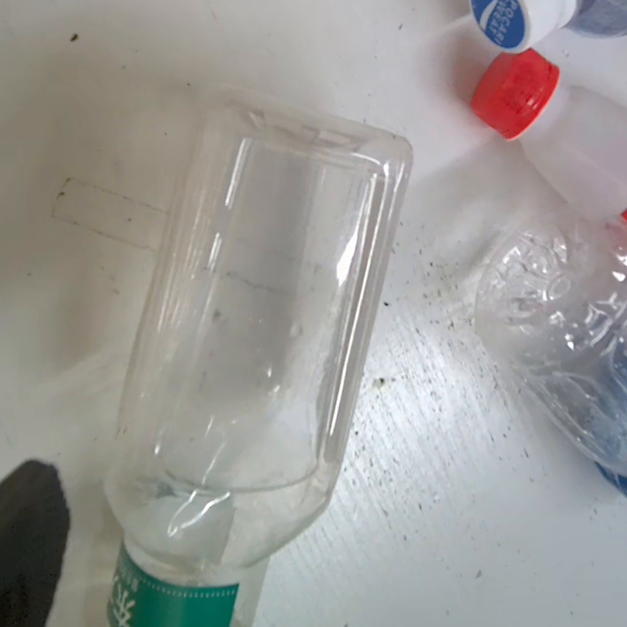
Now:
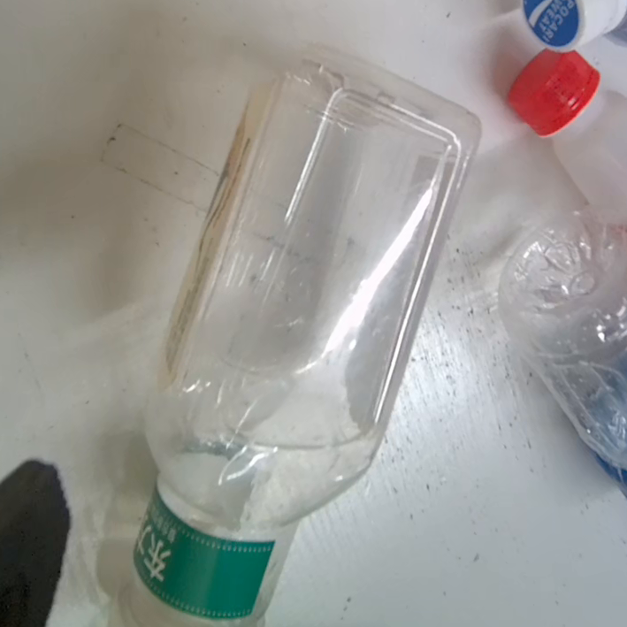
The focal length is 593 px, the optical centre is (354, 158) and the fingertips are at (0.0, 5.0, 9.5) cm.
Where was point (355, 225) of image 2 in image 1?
[320, 250]
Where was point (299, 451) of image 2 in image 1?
[257, 492]
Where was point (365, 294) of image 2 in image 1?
[330, 322]
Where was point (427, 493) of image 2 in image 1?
[420, 512]
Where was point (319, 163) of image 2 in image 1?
[246, 204]
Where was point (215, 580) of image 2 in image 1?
out of view
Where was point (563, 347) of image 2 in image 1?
[534, 358]
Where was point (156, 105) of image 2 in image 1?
[103, 155]
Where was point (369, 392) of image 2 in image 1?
[324, 426]
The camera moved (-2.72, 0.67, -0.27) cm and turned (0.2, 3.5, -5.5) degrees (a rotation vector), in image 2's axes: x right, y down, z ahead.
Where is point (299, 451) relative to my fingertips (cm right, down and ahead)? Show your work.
Match in image 1: (257, 492)
Lens distortion: small
Corrected for the turn = (257, 492) rotated by (-0.2, -3.5, 5.5) degrees = (187, 487)
Disparity in x = 187 - 299 = -112 px
Pixels from centre = 187 - 354 = -167 px
Depth = (focal length * move right - pixels from centre * move ahead) / disparity = (593 * (-2.72) - (-167) * (-0.27)) / (-112) = (-1612.96 - 45.09) / (-112) = -1658.05 / (-112) = 14.8 cm
Right of the camera: about -1.4 cm
Down from the camera: about 6.9 cm
Offset = (right, down, depth) - fingertips = (-1.4, 6.9, 14.8) - (0.0, 5.0, 9.5) = (-1.4, 1.9, 5.3) cm
Would closing now pinch that exact spot? no
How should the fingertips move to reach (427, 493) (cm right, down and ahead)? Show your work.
Match in image 1: (420, 512)
Lens distortion: small
Corrected for the turn = (420, 512) rotated by (-0.2, -3.5, 5.5) degrees = (349, 517)
Disparity in x = 349 - 427 = -78 px
Pixels from centre = 349 - 354 = -5 px
Depth = (focal length * move right - pixels from centre * move ahead) / disparity = (593 * (-2.72) - (-5) * (-0.27)) / (-78) = (-1612.96 - 1.35) / (-78) = -1614.31 / (-78) = 20.7 cm
Right of the camera: about 2.5 cm
Down from the camera: about 11.0 cm
Offset = (right, down, depth) - fingertips = (2.5, 11.0, 20.7) - (0.0, 5.0, 9.5) = (2.5, 6.0, 11.2) cm
Would closing now pinch that exact spot? no
